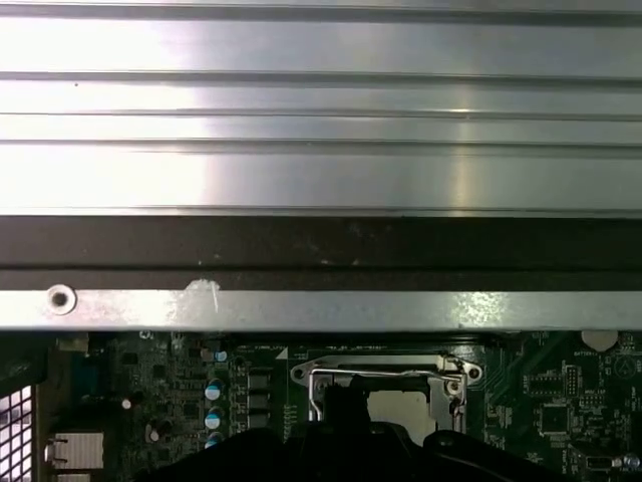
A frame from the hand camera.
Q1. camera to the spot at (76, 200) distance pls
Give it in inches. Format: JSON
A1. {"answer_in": 9.0}

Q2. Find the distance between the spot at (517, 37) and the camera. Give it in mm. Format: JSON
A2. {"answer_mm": 228}

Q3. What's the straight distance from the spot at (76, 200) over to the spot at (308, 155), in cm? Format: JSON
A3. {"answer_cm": 13.7}

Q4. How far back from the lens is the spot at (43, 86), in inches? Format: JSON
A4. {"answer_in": 8.9}

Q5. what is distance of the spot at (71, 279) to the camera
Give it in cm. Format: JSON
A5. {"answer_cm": 6.4}

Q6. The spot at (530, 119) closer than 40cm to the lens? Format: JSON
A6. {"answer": true}

